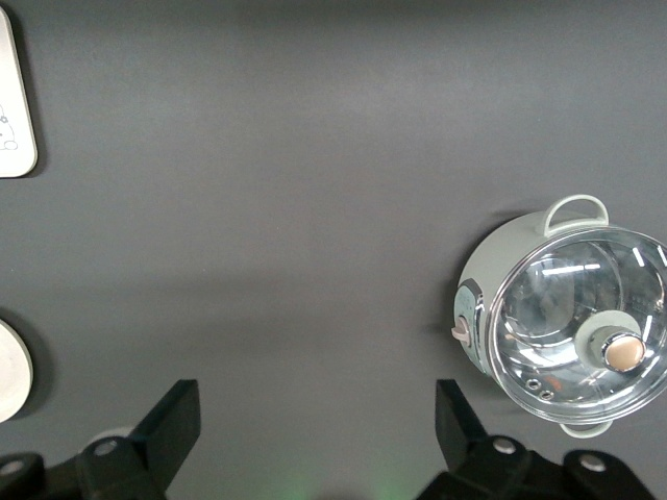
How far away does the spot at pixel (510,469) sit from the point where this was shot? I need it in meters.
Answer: 0.095 m from the camera.
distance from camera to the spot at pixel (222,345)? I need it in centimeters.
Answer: Somewhere near 60.6 cm.
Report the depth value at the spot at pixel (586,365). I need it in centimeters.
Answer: The camera is 43.3 cm from the spot at pixel (586,365).
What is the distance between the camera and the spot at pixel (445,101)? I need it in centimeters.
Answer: I'd estimate 52.7 cm.
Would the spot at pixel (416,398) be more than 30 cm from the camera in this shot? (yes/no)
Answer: Yes
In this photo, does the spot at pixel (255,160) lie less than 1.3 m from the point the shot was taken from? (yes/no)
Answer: Yes
